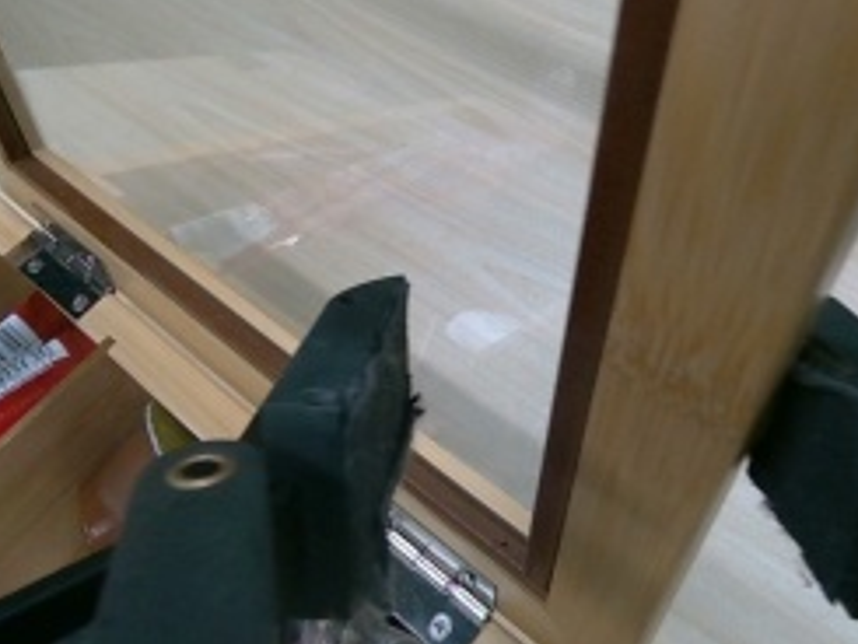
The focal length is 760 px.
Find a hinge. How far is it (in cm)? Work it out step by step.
Position in the image: (443, 593)
Edge pixels: (396, 619), (450, 554)
Apparent size = sqrt((450 - 396)**2 + (619 - 554)**2) = 85 px
Physical size ~ 1.7 cm
Distance = focal length * physical size / apparent size = 760 * 1.7 / 85 = 15.2 cm
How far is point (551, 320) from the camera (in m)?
0.269
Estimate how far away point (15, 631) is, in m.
0.064
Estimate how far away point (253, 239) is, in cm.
30.6
